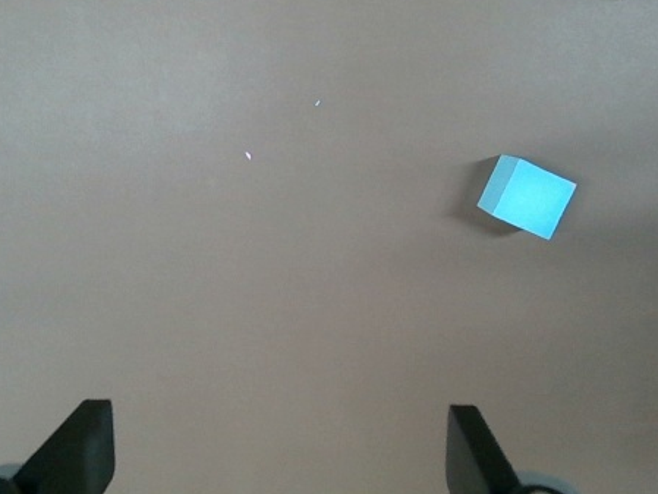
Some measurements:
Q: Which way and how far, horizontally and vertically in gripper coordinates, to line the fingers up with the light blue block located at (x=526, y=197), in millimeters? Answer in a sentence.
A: To center the light blue block located at (x=526, y=197) on the tool axis, the gripper moves 207 mm to the right and 50 mm up.
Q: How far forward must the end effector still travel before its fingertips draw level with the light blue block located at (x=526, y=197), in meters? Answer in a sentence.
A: Along the tool axis, the light blue block located at (x=526, y=197) sits beyond the tool tip by 0.375 m.
